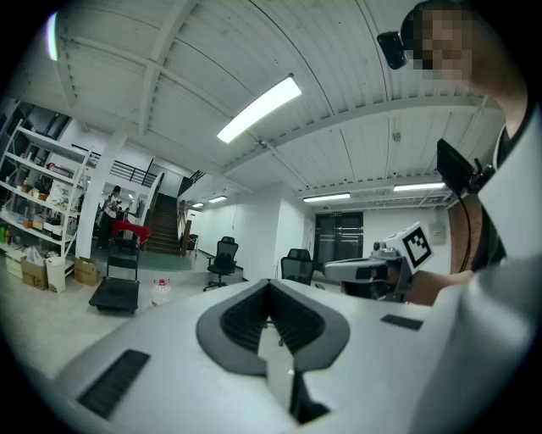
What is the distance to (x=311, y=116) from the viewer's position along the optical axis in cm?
138.1

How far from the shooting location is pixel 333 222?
4.66m

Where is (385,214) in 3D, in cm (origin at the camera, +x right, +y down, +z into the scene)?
(390.9, -14.1, 342.7)

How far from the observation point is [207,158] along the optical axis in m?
2.61

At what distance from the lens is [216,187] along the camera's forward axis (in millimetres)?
4258

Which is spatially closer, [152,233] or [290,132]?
[290,132]

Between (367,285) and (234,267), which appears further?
(234,267)

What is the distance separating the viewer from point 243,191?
4334 millimetres

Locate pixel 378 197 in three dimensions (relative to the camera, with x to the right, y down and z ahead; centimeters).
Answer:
(309.6, -60.4, 297.8)

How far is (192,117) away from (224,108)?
23.72 inches

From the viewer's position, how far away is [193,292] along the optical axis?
6.752ft

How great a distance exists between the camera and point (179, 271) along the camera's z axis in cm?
223.0

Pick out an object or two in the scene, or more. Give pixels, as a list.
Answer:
- jug [160, 292]
- cart [117, 293]

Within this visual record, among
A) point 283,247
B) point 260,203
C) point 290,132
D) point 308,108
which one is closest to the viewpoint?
point 308,108

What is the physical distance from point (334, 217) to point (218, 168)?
14.307 ft

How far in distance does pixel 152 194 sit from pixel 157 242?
1782mm

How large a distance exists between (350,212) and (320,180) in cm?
233.5

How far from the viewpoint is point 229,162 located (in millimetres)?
2702
